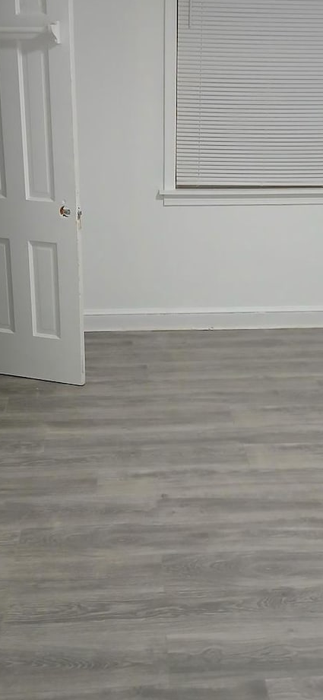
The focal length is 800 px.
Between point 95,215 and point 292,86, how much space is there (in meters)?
1.36

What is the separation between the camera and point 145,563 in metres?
2.77

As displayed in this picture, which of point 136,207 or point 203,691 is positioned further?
point 136,207

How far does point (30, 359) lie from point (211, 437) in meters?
1.12

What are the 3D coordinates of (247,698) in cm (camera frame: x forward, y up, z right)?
(220, -94, 23)

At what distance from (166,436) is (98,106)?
2013 millimetres

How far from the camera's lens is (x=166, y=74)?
445 cm

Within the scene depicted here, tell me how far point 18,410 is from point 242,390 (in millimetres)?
1120

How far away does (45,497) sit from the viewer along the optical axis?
3.16m

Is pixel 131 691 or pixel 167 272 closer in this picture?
pixel 131 691

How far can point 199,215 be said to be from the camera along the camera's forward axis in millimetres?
4715

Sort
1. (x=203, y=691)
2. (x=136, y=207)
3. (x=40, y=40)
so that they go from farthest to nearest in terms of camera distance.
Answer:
(x=136, y=207)
(x=40, y=40)
(x=203, y=691)

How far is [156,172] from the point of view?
4640mm

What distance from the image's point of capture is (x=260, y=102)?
453 cm

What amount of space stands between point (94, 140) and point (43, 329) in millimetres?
1191

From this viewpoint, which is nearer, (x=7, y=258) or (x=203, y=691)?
(x=203, y=691)

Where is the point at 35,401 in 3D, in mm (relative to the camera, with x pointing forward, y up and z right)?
(3953, -251, -615)

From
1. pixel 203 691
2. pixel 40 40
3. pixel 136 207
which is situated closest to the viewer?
pixel 203 691

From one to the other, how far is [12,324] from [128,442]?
103 centimetres

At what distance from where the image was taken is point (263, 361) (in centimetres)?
444

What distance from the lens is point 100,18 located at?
434 centimetres

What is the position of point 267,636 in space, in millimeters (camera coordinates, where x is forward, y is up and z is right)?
(2432, -858, 318)

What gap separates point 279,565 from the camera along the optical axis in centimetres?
276
